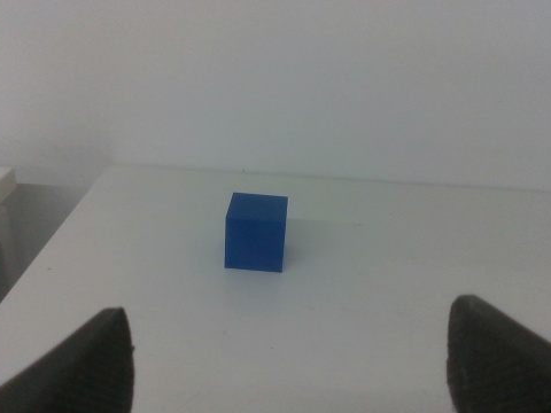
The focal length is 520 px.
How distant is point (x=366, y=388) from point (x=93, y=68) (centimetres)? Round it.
That's roughly 46 centimetres.
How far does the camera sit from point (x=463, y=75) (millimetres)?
Point (x=463, y=75) sits about 582 millimetres away.
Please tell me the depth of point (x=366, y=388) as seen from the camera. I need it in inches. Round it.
The depth is 14 inches.
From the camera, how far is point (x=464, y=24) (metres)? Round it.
It's 0.56 metres away.
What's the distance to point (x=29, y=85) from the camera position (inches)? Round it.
Its depth is about 24 inches.
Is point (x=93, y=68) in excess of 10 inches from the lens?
Yes
